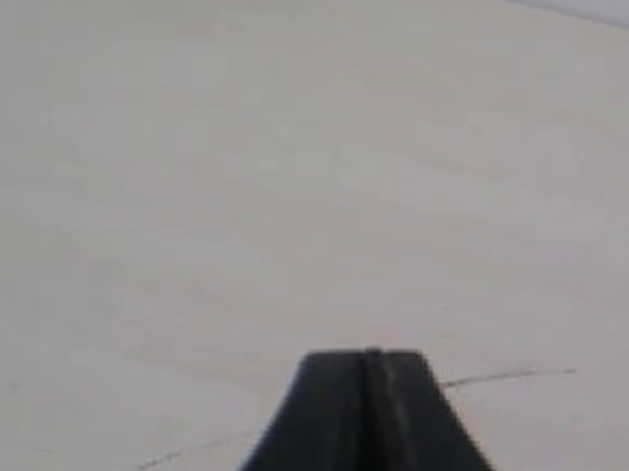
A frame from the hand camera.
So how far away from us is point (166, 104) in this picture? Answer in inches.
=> Point (166, 104) sits about 20.0 in away.
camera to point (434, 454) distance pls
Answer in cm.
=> 9.3 cm or so.
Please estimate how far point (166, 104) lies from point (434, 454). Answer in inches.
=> That's roughly 17.0 in.
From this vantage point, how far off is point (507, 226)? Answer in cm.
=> 47.0 cm, roughly.
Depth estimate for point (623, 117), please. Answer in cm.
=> It's about 56.8 cm away.
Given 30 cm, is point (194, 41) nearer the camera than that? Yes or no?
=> No.
